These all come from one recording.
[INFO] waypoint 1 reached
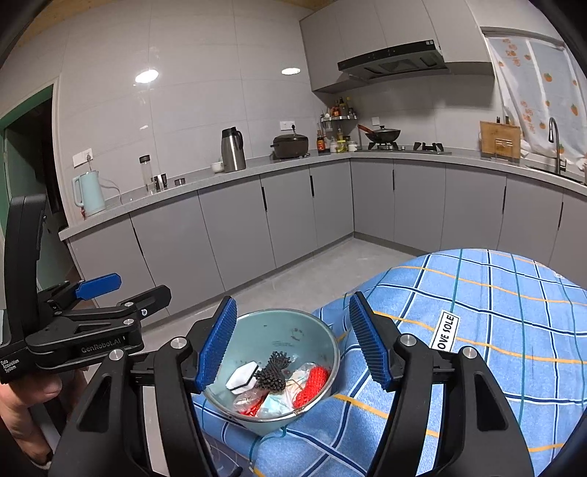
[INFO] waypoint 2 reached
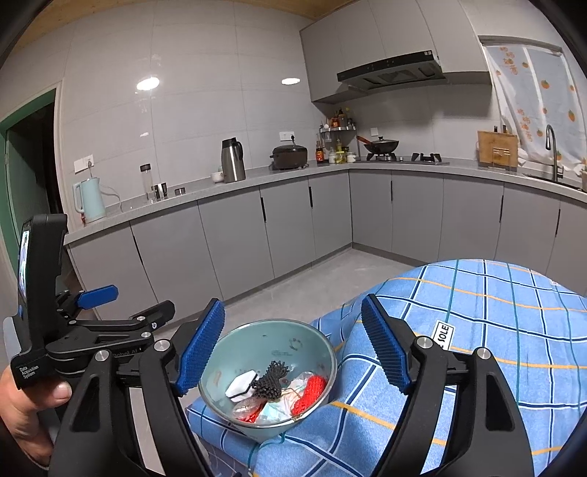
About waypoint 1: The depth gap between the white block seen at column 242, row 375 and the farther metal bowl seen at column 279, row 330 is 0.06 m.
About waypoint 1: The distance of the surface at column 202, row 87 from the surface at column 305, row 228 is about 1.42 m.
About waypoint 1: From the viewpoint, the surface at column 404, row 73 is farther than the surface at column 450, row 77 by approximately 0.31 m.
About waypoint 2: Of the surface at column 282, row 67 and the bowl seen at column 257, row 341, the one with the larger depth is the surface at column 282, row 67.
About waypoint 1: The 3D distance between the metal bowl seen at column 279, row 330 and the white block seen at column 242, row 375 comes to 0.11 m.
